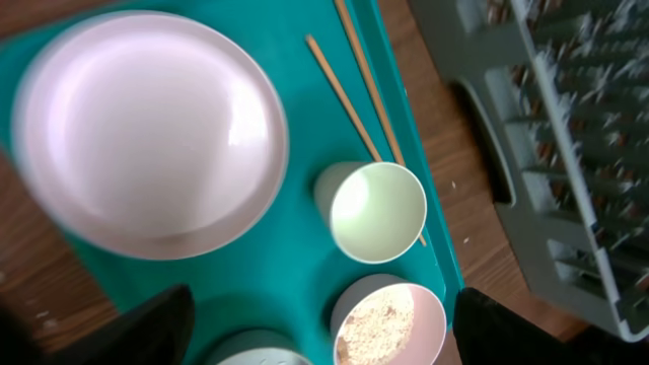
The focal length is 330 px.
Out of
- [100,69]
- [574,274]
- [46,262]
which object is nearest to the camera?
[100,69]

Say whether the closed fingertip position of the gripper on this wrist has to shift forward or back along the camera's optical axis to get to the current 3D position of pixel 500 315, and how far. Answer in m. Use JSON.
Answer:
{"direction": "back", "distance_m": 0.022}

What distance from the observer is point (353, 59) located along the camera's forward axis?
0.293 meters

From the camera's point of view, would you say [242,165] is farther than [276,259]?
No

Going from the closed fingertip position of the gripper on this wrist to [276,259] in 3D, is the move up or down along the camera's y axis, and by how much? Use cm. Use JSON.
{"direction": "down", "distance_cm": 3.7}

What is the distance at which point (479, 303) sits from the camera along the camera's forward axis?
82 mm

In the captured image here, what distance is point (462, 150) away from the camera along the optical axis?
0.349 metres

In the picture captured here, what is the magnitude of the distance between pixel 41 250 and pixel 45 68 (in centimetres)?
14.1

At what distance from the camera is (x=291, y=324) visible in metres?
0.330

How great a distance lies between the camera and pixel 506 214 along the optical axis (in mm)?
368

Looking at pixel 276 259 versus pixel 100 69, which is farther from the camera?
pixel 276 259

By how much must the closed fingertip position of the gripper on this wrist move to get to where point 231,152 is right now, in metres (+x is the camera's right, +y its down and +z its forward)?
(-0.078, -0.060, 0.183)

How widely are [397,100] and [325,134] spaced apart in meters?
0.073

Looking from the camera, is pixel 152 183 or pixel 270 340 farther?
pixel 270 340

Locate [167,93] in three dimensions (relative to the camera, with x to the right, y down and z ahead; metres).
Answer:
(-0.123, -0.070, 0.256)

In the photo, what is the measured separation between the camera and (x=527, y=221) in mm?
343

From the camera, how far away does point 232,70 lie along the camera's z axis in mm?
262

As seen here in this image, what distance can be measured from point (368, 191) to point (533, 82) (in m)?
0.152

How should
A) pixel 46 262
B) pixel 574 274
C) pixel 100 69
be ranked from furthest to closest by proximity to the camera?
pixel 574 274
pixel 46 262
pixel 100 69

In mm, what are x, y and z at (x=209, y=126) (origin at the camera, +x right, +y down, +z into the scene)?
(-95, -47, 269)

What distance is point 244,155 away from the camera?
28.2 cm

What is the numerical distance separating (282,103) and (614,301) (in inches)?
14.18

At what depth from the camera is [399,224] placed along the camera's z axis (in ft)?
0.848

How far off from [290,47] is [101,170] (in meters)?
0.180

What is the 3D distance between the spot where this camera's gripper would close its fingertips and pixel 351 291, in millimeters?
241

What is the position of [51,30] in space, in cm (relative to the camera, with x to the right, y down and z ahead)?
(-18.7, -10.4, 22.2)

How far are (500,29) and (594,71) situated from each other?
0.207m
